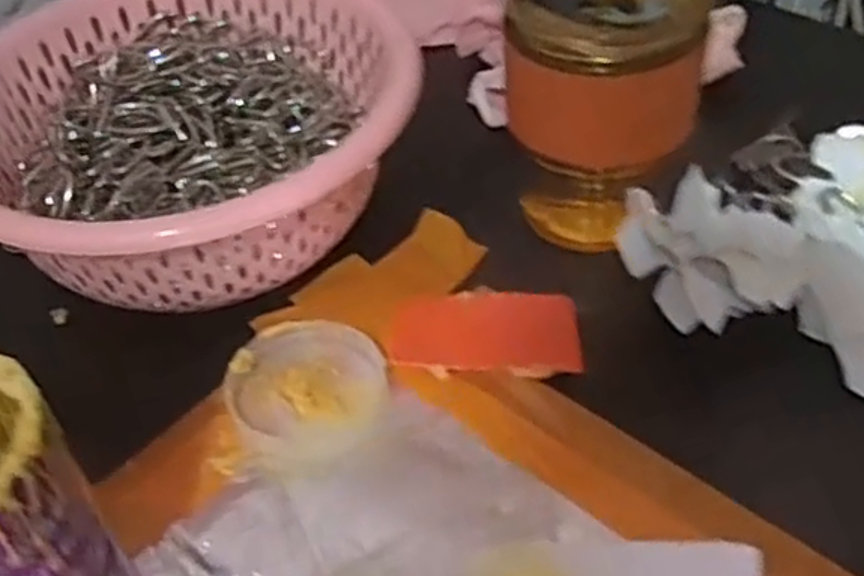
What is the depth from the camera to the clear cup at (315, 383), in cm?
39.5
